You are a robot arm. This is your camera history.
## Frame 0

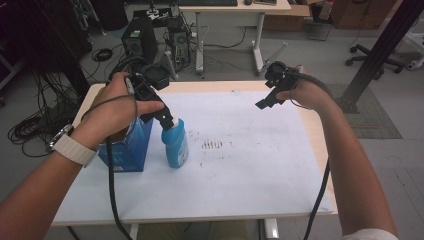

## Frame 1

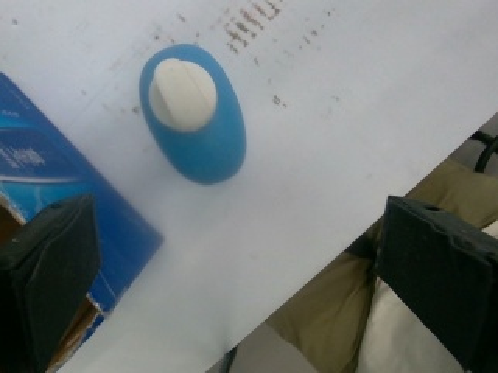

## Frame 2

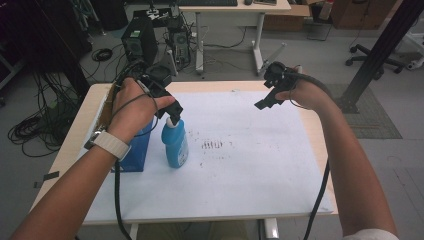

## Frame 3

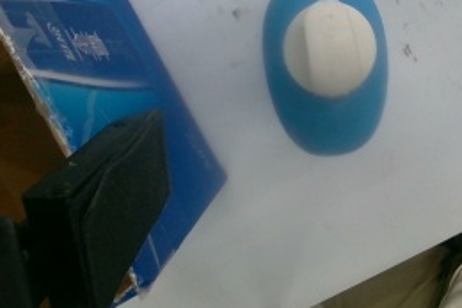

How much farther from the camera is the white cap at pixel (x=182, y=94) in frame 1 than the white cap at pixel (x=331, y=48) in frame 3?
2.8 cm
